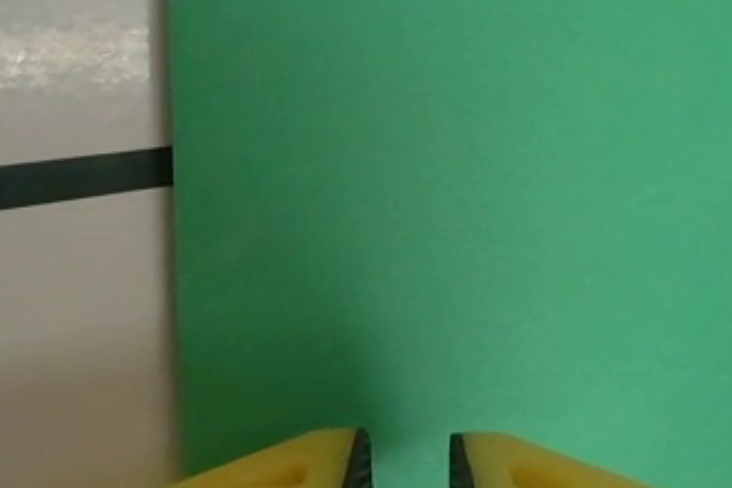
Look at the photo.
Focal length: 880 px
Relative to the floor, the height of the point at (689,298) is 1.6 cm.
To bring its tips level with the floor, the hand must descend 1.6 cm.
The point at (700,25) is 1.6 cm above the floor.
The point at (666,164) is 1.5 cm above the floor.
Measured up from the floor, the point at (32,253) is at 0.0 cm.
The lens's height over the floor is 8.2 cm.
